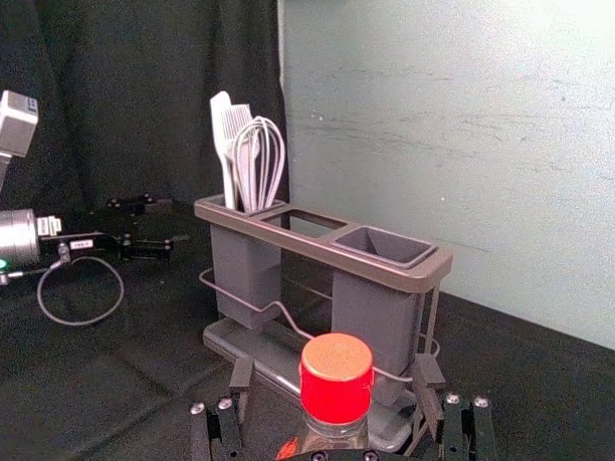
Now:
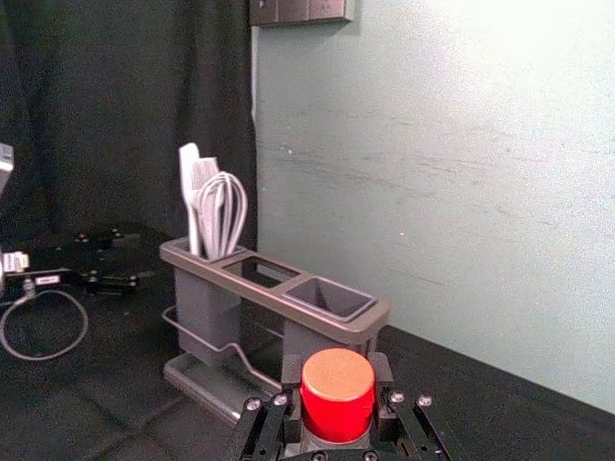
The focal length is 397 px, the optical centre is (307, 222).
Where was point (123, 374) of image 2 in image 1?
[161, 339]
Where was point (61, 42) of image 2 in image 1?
[84, 11]
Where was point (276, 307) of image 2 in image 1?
[324, 258]
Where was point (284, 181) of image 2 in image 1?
[316, 150]
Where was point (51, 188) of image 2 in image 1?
[83, 163]
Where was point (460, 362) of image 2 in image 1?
[518, 325]
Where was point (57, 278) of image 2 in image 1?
[91, 242]
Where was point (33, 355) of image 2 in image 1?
[71, 320]
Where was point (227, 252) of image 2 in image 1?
[265, 206]
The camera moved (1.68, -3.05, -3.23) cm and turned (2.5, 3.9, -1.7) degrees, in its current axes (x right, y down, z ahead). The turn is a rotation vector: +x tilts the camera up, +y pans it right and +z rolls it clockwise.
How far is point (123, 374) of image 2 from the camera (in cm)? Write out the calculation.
Same point in image 1: (161, 339)
Lens distortion: small
Without the rotation = (161, 339) rotated by (-2.5, -3.9, 1.7) degrees = (123, 357)
Shift in y = 357 - 374 = -17 px
Pixels from centre = 357 - 222 = 135 px
Depth = (focal length × move down - pixels from centre × move ahead) / shift = (397 × (-3.05) - 135 × (-3.23)) / (-17) = (-1210.85 - (-436.05)) / (-17) = -774.8 / (-17) = 45.6 cm
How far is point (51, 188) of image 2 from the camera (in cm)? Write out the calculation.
Same point in image 1: (83, 163)
Lens distortion: small
Without the rotation = (83, 163) rotated by (-2.5, -3.9, 1.7) degrees = (49, 171)
Shift in y = 171 - 188 = -17 px
Pixels from centre = 171 - 222 = -51 px
Depth = (focal length × move down - pixels from centre × move ahead) / shift = (397 × (-3.05) - (-51) × (-3.23)) / (-17) = (-1210.85 - 164.73) / (-17) = -1375.58 / (-17) = 80.9 cm
